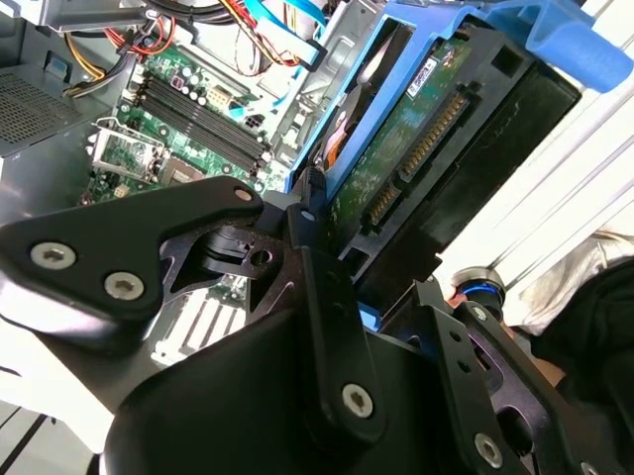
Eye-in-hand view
straight-line distance the disk at (396, 167) to point (21, 241) ... 88 mm
depth at point (425, 84) ... 113 mm
nearest to cam (the disk at (396, 167)|point (21, 241)) ... point (21, 241)
camera-to-point (343, 351) distance ... 73 mm
point (392, 233) or point (102, 368) farther away ... point (392, 233)
